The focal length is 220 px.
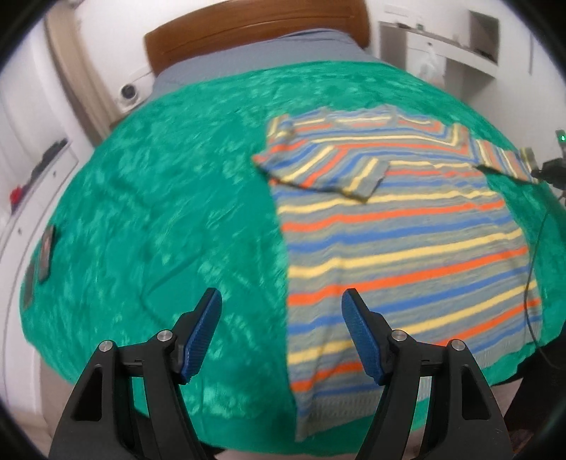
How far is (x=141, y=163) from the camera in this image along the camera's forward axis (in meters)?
0.407

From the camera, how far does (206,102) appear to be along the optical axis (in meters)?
0.588

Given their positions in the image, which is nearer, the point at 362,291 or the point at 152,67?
the point at 362,291

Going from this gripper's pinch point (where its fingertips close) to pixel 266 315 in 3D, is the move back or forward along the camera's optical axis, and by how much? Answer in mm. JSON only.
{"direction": "forward", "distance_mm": 63}

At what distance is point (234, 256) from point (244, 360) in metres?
0.112

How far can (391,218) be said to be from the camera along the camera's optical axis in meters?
0.229

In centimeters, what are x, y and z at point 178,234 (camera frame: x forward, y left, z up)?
(26.4, 13.6, 0.0)

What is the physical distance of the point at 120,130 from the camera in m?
0.661

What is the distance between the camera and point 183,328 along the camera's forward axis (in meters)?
0.078

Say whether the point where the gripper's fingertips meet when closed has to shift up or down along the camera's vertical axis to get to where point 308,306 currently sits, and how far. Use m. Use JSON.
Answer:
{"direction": "down", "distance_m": 0.031}

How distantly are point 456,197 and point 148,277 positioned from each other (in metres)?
0.422

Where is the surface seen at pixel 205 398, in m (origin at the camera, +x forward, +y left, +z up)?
(0.149, 0.070, -0.150)

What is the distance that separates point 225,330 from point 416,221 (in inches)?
9.41

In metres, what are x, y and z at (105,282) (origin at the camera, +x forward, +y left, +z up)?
(0.234, 0.256, -0.070)

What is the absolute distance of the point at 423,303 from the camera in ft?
0.555

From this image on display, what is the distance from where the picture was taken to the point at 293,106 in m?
0.449

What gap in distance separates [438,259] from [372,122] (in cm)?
29.5

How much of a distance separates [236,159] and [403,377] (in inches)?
13.89

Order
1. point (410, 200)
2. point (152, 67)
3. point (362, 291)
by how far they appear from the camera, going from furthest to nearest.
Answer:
point (152, 67) > point (410, 200) > point (362, 291)

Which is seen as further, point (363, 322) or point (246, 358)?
point (246, 358)

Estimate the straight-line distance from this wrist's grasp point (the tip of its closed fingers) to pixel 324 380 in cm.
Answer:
9.4

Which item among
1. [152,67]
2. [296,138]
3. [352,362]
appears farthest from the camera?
[152,67]

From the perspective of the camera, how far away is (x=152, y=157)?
0.408m

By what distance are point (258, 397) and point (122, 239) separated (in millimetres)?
296

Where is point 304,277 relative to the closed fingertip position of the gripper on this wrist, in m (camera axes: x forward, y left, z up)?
(0.076, -0.022, -0.007)

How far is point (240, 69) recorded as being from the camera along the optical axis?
918 mm

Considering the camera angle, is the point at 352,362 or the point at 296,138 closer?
the point at 352,362
